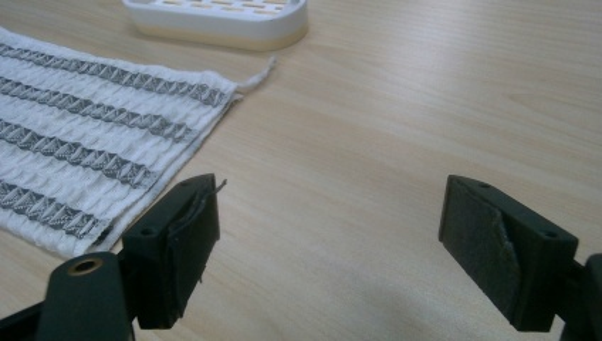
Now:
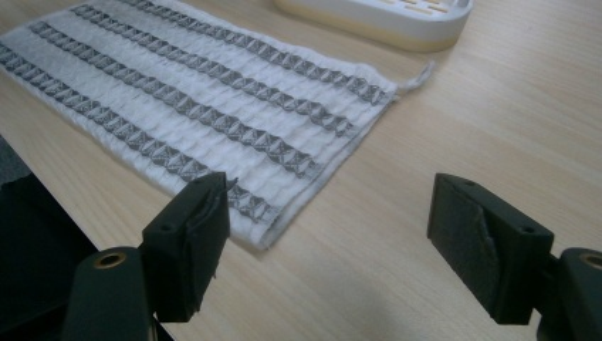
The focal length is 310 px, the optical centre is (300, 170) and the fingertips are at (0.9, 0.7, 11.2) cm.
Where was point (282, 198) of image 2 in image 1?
[114, 210]
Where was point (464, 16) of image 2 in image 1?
[298, 11]
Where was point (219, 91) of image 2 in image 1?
[66, 121]
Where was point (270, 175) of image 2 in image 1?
[105, 191]
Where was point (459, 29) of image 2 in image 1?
[302, 23]
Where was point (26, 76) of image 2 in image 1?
out of view
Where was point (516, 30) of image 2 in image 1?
[359, 16]
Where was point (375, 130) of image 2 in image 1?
[218, 129]
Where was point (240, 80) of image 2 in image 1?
[90, 107]
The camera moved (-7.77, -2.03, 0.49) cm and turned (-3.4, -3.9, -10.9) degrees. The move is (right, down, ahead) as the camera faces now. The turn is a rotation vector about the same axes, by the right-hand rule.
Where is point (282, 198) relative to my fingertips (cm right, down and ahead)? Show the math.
Match in image 1: (114, 210)
Lens distortion: small
Corrected for the turn = (114, 210) rotated by (3.4, 3.9, 10.9) degrees = (140, 158)
Shift in x = 140 - 282 = -142 px
Pixels from centre = 140 - 300 = -160 px
Depth = (focal length * move right - pixels from centre * move ahead) / shift = (310 * (-7.77) - (-160) * 0.49) / (-142) = (-2408.7 - (-78.4)) / (-142) = -2330.3 / (-142) = 16.4 cm
Right of the camera = (x - centre x) * depth / focal length = (282 - 300) * 16.4 / 310 = -1.0 cm
Down from the camera = (y - centre y) * depth / focal length = (198 - 170) * 16.4 / 310 = 1.5 cm
From the fingertips = (right, down, depth) - fingertips = (-1.0, 1.5, 16.4) - (0.9, 0.7, 11.2) = (-1.9, 0.8, 5.2) cm
Would closing now pinch that exact spot? no
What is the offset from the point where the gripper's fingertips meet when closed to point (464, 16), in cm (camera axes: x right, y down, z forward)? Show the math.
Match in image 1: (298, 11)
Lens distortion: small
Corrected for the turn = (298, 11) rotated by (3.4, 3.9, 10.9) degrees = (352, -9)
Shift in x = 352 - 464 = -112 px
Pixels from centre = 352 - 300 = 52 px
Depth = (focal length * move right - pixels from centre * move ahead) / shift = (310 * (-7.77) - 52 * 0.49) / (-112) = (-2408.7 - 25.48) / (-112) = -2434.18 / (-112) = 21.7 cm
Right of the camera: about 11.6 cm
Down from the camera: about -10.9 cm
From the fingertips = (right, down, depth) - fingertips = (11.6, -10.9, 21.7) - (0.9, 0.7, 11.2) = (10.7, -11.6, 10.5) cm
Would closing now pinch that exact spot? no
